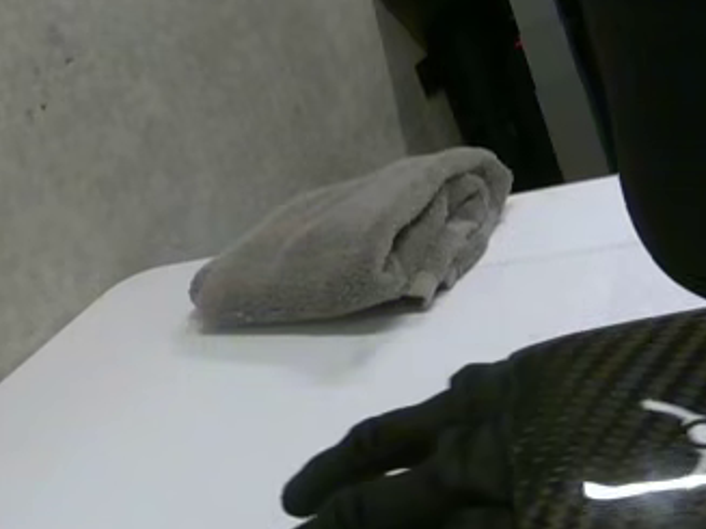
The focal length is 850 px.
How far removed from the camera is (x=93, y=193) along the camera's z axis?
2.993 feet

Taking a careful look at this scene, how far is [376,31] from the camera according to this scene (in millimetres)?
1667

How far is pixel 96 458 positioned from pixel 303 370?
0.495 feet

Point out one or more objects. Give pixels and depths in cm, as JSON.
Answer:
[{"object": "grey towel", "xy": [357, 238], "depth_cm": 57.6}]

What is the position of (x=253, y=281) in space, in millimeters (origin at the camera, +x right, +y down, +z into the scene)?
(-76, 13, 639)

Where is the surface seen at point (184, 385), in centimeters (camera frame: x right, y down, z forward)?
(-12.3, 8.8, 61.7)

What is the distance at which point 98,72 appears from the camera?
94.4 centimetres

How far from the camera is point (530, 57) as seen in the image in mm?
1729

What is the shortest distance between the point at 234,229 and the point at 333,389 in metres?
0.63

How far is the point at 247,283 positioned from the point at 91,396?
0.512 feet

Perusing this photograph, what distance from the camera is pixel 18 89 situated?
2.732 ft

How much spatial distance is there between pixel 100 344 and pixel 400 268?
12.92 inches

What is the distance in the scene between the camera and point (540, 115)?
191.6 cm

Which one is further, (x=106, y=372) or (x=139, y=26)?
(x=139, y=26)

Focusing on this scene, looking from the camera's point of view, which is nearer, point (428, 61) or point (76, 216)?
point (76, 216)

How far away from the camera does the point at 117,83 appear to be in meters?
0.97

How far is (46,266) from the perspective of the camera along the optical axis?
83.9 cm

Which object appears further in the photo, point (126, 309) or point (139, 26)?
point (139, 26)
